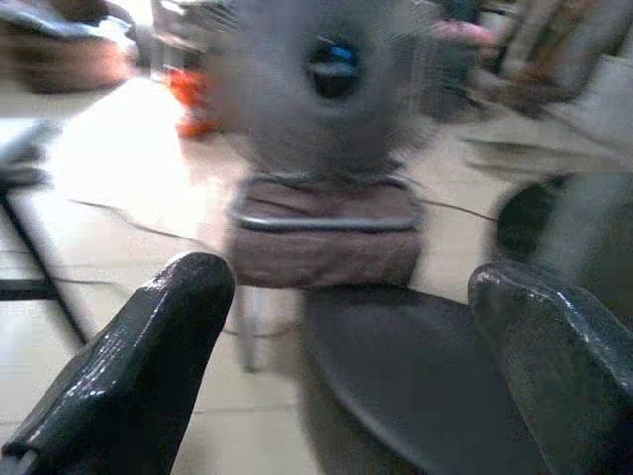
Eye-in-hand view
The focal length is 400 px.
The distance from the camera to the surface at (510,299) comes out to 0.085 meters.
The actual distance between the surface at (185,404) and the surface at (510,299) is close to 0.069 meters.
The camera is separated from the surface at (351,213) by 0.821 meters.
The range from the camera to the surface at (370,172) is 0.909 meters.
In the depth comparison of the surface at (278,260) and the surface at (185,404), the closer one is the surface at (185,404).
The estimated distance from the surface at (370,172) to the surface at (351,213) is 0.140 meters.
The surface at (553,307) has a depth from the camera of 0.072 meters.
